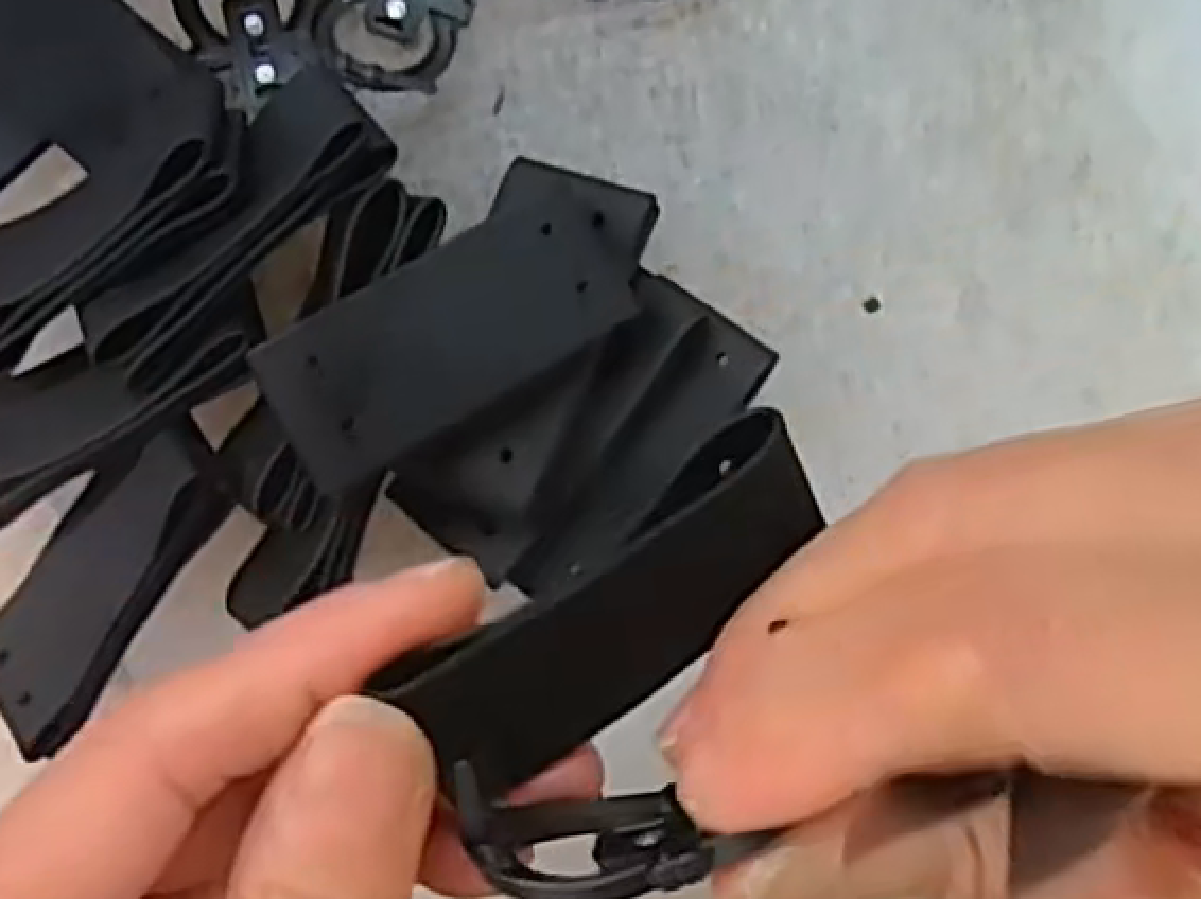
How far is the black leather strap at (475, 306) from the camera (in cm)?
20.8
